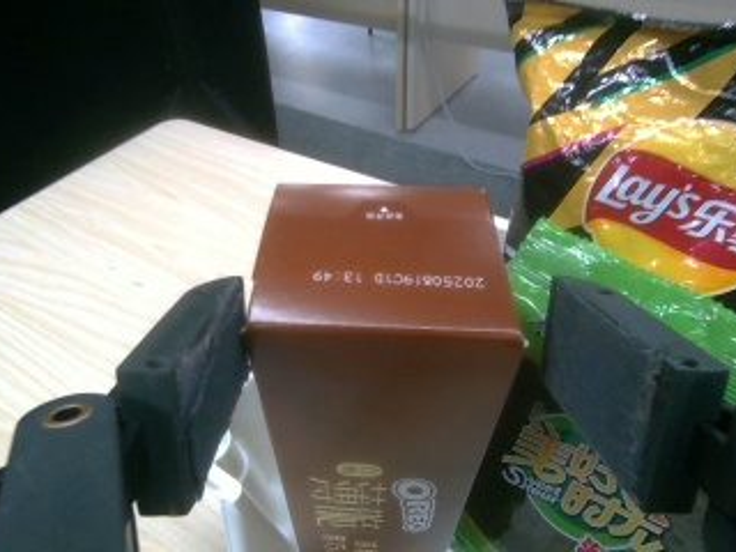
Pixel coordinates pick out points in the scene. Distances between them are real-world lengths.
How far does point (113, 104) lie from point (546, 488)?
134.2 centimetres

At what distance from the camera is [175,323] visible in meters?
0.08

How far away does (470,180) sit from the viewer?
1.57 meters

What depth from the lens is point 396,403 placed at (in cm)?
9.3

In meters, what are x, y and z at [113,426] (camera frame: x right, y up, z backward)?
(-0.032, -0.019, -0.061)

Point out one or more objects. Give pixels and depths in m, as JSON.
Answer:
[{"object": "green snack packet", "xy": [555, 472], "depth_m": 0.189}]

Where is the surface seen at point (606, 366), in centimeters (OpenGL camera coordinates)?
(3.9, -1.5, -8.3)

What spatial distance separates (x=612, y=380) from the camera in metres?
0.08

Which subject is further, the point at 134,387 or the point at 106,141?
the point at 106,141

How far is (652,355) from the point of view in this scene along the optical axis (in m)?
0.07

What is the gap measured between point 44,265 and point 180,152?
17.8cm

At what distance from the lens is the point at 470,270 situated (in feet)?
0.29

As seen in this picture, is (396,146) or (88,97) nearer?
(88,97)

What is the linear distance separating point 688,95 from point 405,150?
5.224 feet

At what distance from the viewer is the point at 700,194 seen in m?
0.16

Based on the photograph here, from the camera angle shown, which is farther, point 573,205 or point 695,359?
point 573,205

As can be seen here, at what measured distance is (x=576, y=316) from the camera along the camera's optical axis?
9.2 cm

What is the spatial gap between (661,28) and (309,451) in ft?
0.55
